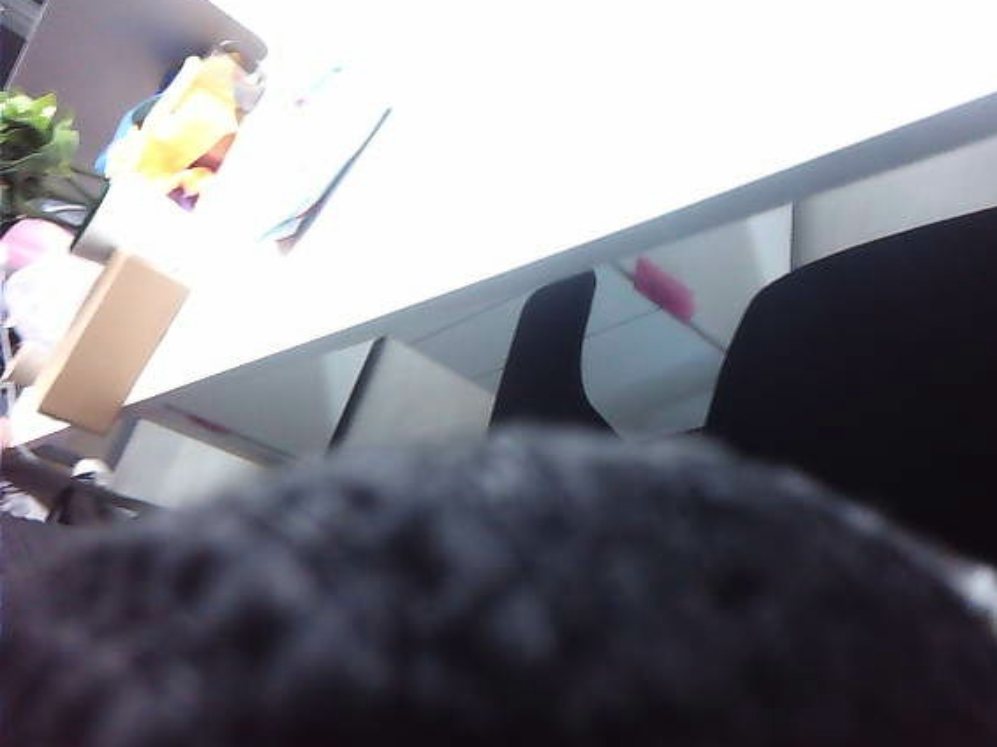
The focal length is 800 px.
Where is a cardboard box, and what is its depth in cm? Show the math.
Location: (106, 339)
Edge pixels: (64, 422), (151, 269)
Size in the image = sqrt((151 - 64)**2 + (422 - 269)**2) = 176 px
True size ~ 26.1 cm
Distance = focal length * true size / size in the image = 800 * 26.1 / 176 = 118.6 cm
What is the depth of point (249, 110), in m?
1.69
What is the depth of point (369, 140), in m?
0.88
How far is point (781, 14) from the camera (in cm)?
43.3
